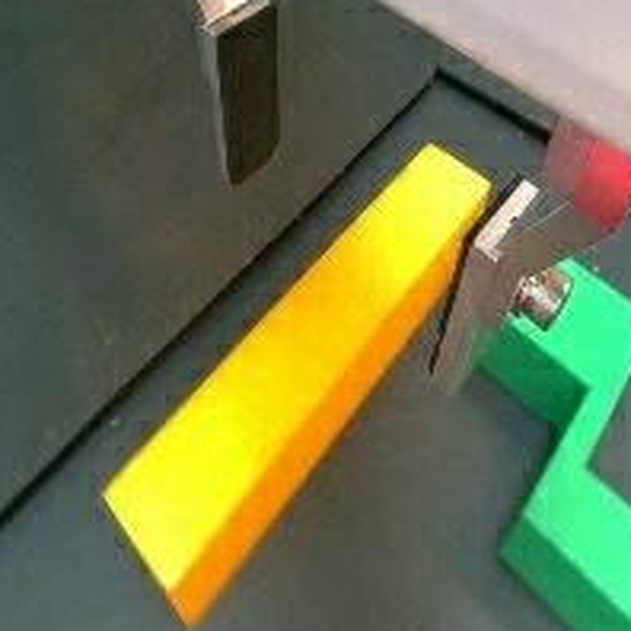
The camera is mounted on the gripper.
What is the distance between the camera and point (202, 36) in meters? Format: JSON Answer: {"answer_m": 0.147}
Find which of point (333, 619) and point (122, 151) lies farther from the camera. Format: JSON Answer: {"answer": "point (122, 151)"}
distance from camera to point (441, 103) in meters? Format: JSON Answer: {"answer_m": 0.343}
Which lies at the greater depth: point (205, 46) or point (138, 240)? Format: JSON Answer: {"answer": "point (138, 240)"}
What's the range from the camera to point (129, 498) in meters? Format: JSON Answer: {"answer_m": 0.167}
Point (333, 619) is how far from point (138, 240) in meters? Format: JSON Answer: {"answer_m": 0.148}
